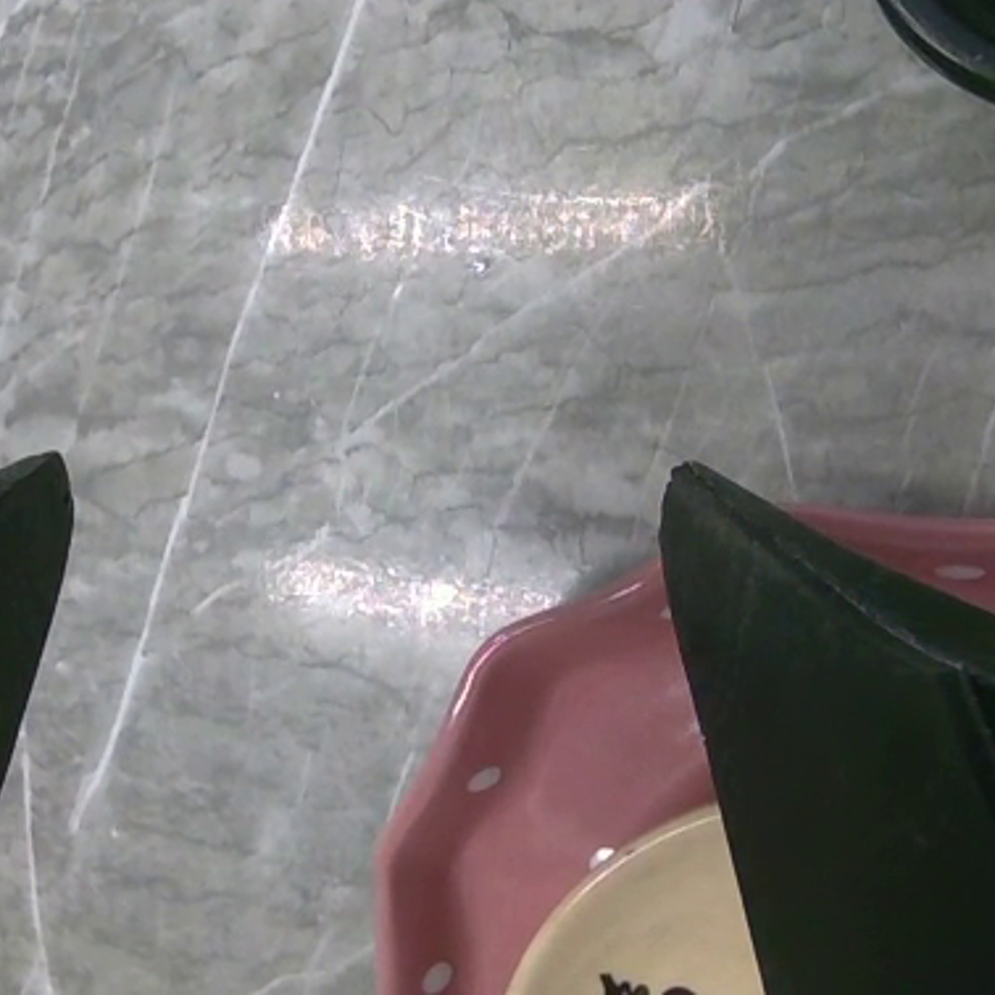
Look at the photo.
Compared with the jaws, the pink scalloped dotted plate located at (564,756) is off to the right.
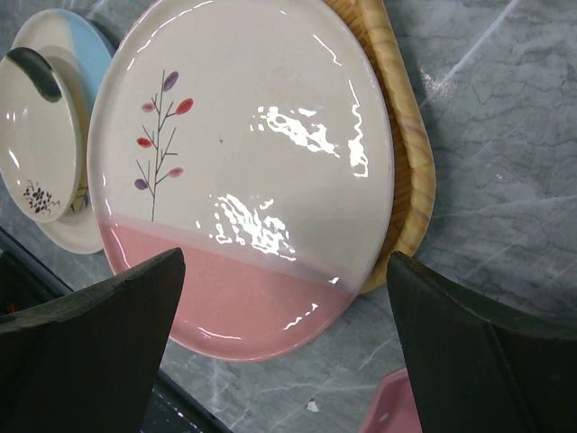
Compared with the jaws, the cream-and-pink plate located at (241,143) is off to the left.
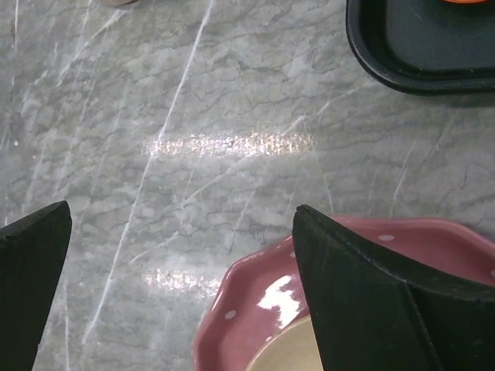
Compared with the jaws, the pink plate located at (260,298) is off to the right.
